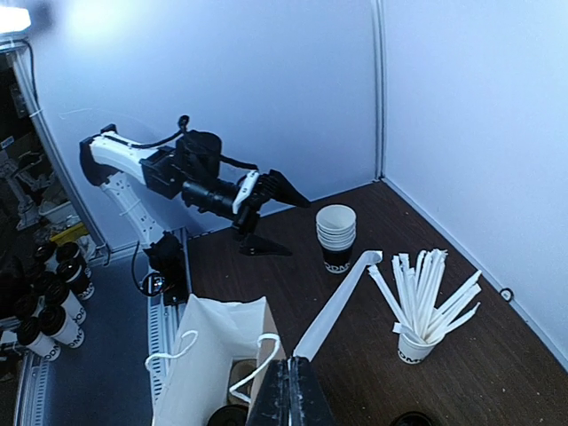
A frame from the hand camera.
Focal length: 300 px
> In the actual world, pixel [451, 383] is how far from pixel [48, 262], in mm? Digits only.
1122
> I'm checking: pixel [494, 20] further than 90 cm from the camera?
nope
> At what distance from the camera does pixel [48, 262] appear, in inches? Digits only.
28.8
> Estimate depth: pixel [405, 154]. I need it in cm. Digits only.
91.6
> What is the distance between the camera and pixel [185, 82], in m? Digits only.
0.715
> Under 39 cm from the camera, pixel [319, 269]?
nope
